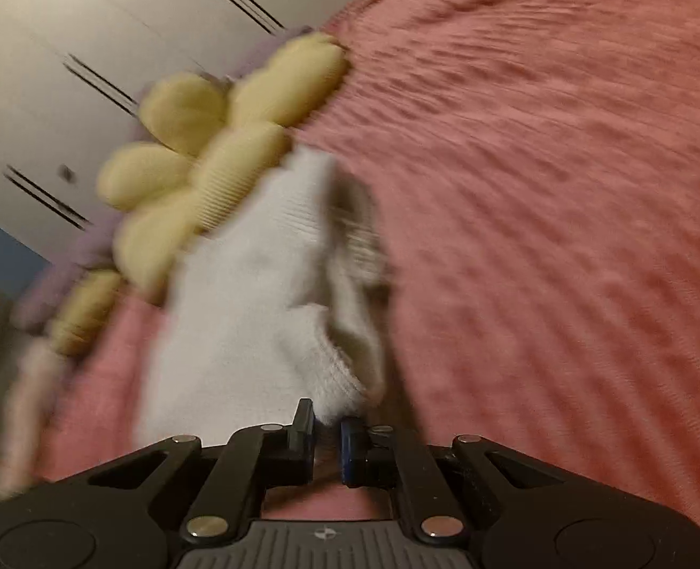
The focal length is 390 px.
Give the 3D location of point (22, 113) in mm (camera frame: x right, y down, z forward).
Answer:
(-1819, -1030, 1535)

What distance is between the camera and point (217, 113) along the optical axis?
67.6cm

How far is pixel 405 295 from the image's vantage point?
188 mm

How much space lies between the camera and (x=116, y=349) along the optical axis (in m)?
0.610

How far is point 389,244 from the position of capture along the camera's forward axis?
219 millimetres

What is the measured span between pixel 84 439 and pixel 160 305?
0.275 m

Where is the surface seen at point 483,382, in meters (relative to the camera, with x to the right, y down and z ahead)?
(0.047, 0.034, 0.132)

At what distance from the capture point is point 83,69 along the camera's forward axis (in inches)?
60.53

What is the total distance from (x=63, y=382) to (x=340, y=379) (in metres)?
1.019

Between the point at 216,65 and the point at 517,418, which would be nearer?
the point at 517,418

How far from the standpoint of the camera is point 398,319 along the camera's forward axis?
18.2 cm

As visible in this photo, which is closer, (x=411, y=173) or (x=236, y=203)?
(x=411, y=173)

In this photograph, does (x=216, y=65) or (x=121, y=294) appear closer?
(x=121, y=294)

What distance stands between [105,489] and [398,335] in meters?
0.139

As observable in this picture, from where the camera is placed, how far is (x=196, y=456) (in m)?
0.079

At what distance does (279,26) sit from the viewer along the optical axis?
1698 mm

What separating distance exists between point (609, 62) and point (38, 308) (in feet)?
4.513
